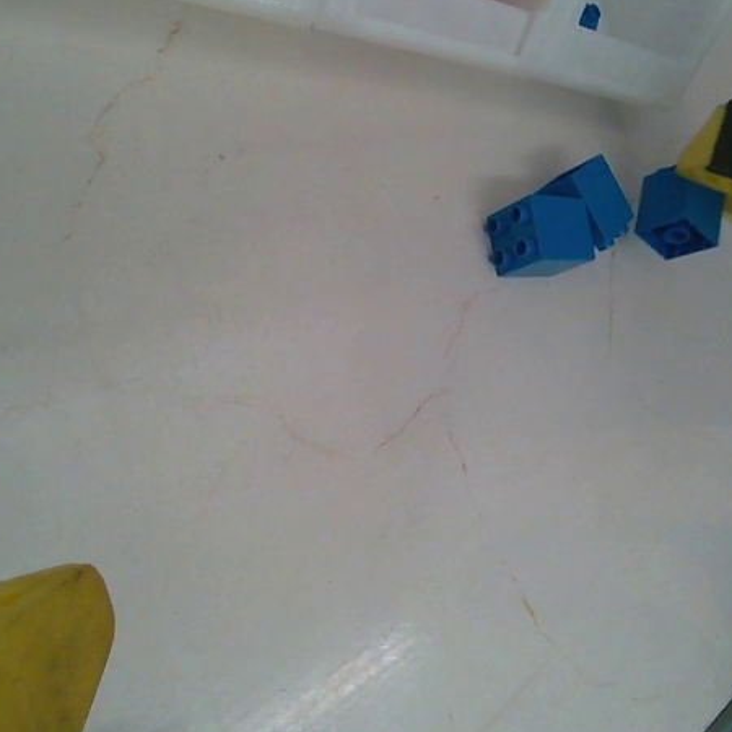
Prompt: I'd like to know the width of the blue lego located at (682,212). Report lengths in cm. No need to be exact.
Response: Roughly 4 centimeters.

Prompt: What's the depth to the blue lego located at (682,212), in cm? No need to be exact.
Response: Approximately 33 centimeters.

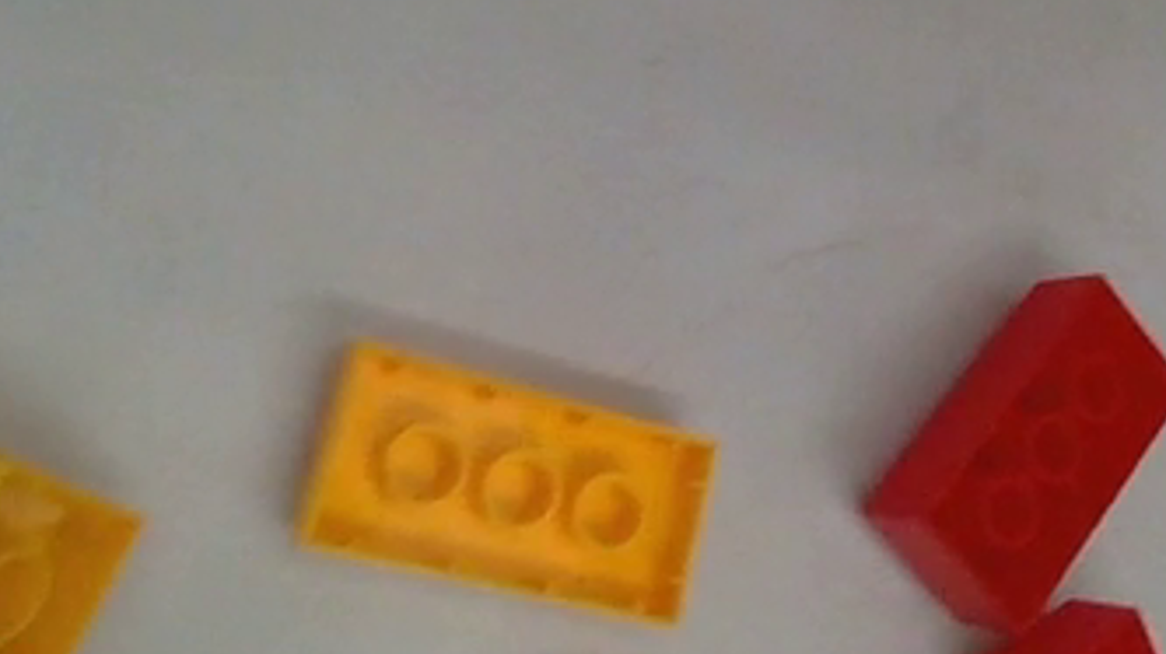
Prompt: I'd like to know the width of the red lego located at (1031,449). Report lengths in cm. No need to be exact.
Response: Roughly 4 centimeters.

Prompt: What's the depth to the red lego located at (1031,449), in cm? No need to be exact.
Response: Approximately 25 centimeters.

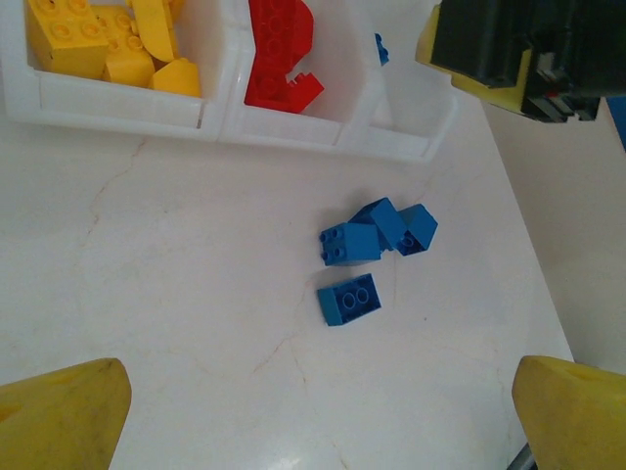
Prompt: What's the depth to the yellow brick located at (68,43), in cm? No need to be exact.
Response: Approximately 22 centimeters.

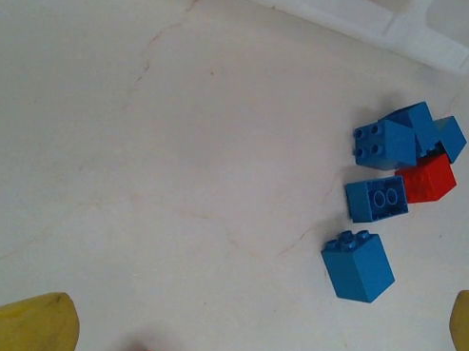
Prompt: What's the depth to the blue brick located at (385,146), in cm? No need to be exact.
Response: Approximately 29 centimeters.

